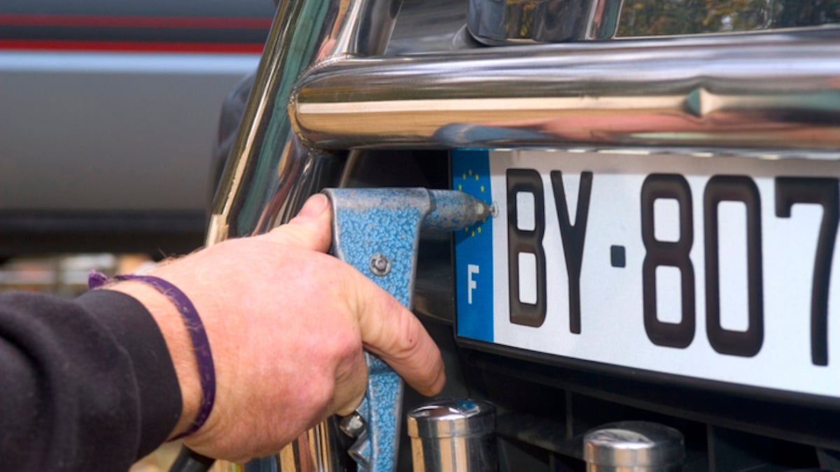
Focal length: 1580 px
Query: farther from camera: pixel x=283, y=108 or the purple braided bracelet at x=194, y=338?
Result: Pixel x=283, y=108.
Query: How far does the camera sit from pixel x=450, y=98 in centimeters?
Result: Roughly 69.4 centimeters.
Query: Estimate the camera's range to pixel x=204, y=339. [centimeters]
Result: Roughly 68.3 centimeters.
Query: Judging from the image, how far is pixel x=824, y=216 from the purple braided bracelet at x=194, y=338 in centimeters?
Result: Roughly 26.8 centimeters.
